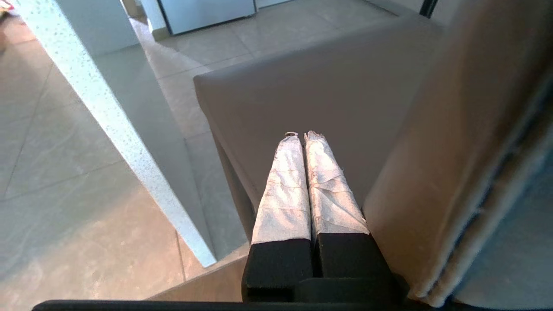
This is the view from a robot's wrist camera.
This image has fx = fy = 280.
[INFO] depth to the point at (214, 228) (inches): 37.3
[INFO] the point at (197, 169) camera range (inches): 44.6
[INFO] the point at (192, 208) range from camera (inches): 30.4
